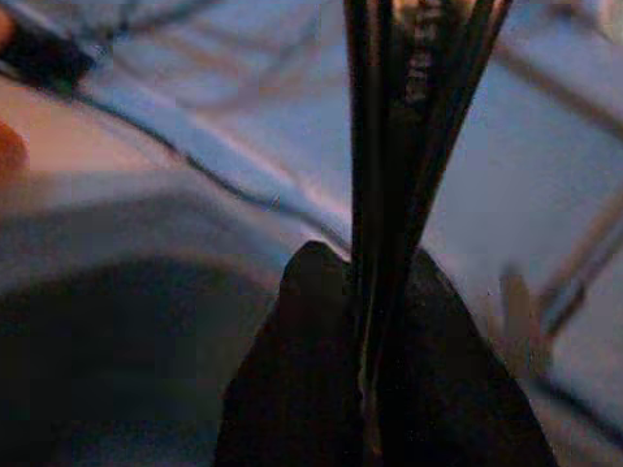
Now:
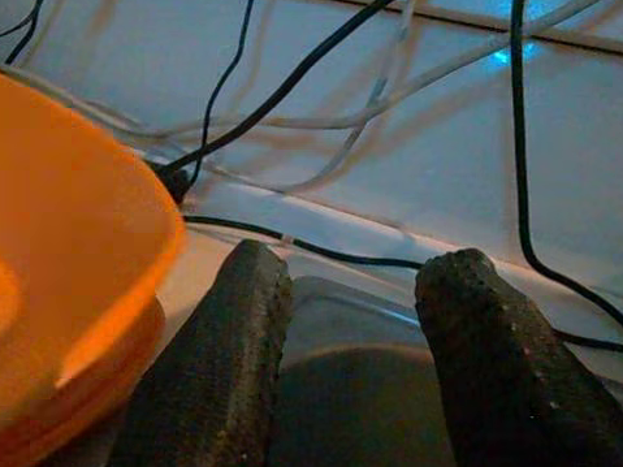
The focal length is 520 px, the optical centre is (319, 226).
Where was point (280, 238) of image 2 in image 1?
[171, 149]
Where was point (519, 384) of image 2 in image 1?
on the gripper
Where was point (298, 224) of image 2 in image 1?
[197, 144]
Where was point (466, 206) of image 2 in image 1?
hidden
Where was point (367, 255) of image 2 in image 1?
[254, 193]
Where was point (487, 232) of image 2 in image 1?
hidden
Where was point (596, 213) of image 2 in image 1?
[469, 214]
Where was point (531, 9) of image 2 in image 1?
hidden
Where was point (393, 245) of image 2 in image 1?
[282, 191]
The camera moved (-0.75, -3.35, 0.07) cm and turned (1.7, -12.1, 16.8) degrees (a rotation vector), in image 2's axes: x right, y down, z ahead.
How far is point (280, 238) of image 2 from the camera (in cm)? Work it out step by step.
Same point in image 1: (171, 149)
Lens distortion: small
Corrected for the turn = (171, 149) rotated by (-1.7, 12.1, -16.8) degrees = (271, 196)
Disparity in y = 196 - 238 = -42 px
Pixels from centre = 196 - 226 = -30 px
Depth = (focal length * move down - pixels from centre * move ahead) / disparity = (520 * (-3.35) - (-30) * 0.07) / (-42) = (-1742 - (-2.1)) / (-42) = -1739.9 / (-42) = 41.4 cm
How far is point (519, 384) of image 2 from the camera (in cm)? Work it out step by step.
Same point in image 1: it moves with the camera, so can't triangulate
Depth by eye: about 6.8 cm
